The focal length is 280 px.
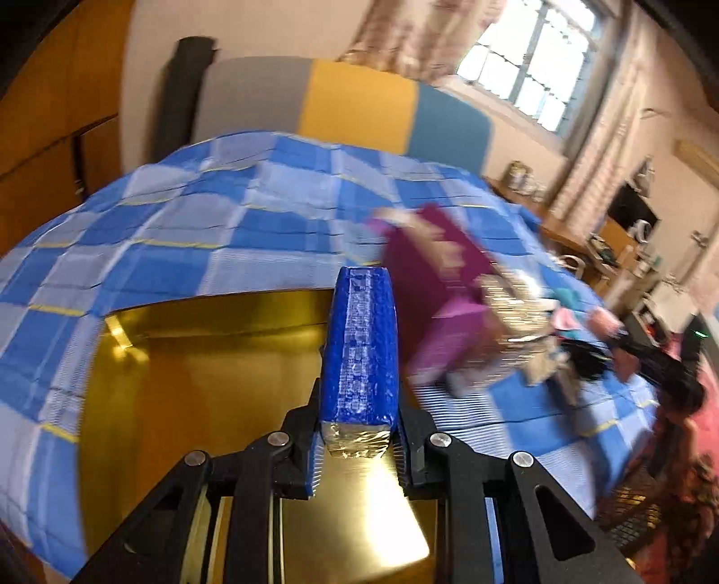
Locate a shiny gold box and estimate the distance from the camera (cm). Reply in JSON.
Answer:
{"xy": [202, 382], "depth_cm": 23.0}

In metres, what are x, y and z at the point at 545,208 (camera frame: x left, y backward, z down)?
(-1.205, -1.367, -0.679)

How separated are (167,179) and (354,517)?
2.343 ft

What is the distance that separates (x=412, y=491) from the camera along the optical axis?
62 mm

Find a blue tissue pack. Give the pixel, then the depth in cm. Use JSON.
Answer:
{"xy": [361, 341], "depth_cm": 9.1}

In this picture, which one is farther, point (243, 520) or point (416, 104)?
point (416, 104)

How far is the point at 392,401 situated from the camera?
0.263 ft

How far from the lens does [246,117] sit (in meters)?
0.686

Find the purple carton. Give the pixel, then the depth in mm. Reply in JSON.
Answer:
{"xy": [431, 287], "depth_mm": 198}

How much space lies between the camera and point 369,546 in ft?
0.531

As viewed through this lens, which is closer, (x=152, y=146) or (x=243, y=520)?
(x=243, y=520)

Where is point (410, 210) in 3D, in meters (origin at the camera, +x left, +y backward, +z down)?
(-0.134, -0.653, -0.263)

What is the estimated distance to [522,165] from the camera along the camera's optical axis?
47.59 inches

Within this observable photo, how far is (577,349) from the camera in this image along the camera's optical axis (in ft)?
1.061

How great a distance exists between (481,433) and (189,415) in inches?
11.47

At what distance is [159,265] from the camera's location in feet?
1.015

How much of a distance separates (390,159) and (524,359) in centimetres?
77.8

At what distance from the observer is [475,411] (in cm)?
27.3

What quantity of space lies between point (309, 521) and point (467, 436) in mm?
173

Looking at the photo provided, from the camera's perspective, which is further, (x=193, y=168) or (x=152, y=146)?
(x=152, y=146)
